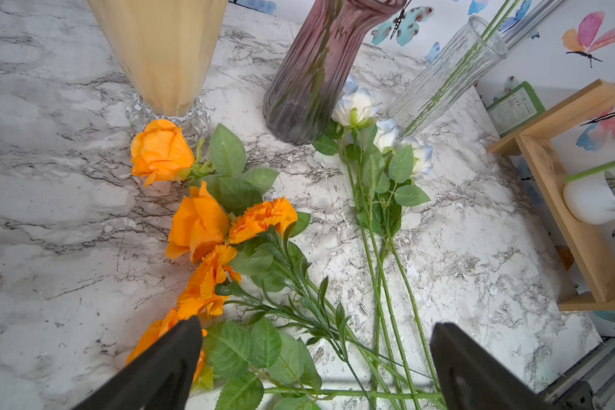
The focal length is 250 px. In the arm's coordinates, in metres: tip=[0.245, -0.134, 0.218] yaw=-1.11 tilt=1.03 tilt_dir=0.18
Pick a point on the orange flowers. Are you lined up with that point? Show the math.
Orange flowers: pixel (199, 227)
Going straight down, the gripper lands at: (241, 335)
Error right in the image ≈ -0.053 m
Error up in the image ≈ 0.087 m
Image right, in the arm's axes = (cos(yaw), sin(yaw)) = (cos(-1.11), sin(-1.11)) = (0.445, -0.896)
Image up, in the arm's axes = (-sin(yaw), cos(yaw)) = (0.896, 0.445)
Move = error right × image right + error up × image up = -0.053 × (0.445, -0.896) + 0.087 × (0.896, 0.445) = (0.054, 0.086) m
New position = tip + move = (0.245, -0.134) + (0.054, 0.086) = (0.299, -0.048) m
Distance to move = √(0.054² + 0.086²) = 0.102 m
Lined up (within 0.02 m)? 0.102 ≥ 0.02, so no
